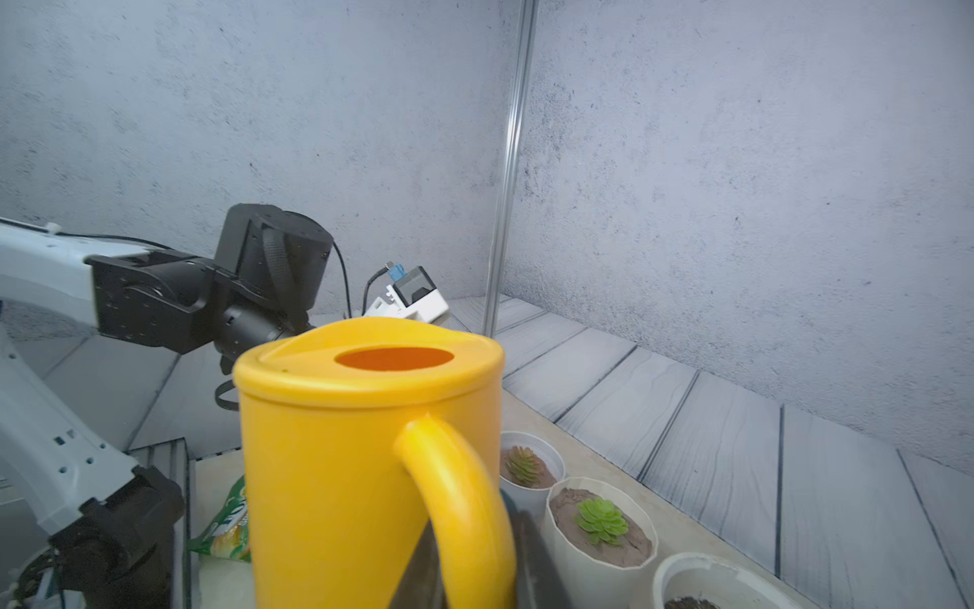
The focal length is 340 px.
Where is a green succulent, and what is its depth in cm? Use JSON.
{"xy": [600, 518], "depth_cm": 41.5}
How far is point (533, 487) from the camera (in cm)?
49.4
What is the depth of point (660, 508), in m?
0.623
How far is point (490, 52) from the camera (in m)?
0.772
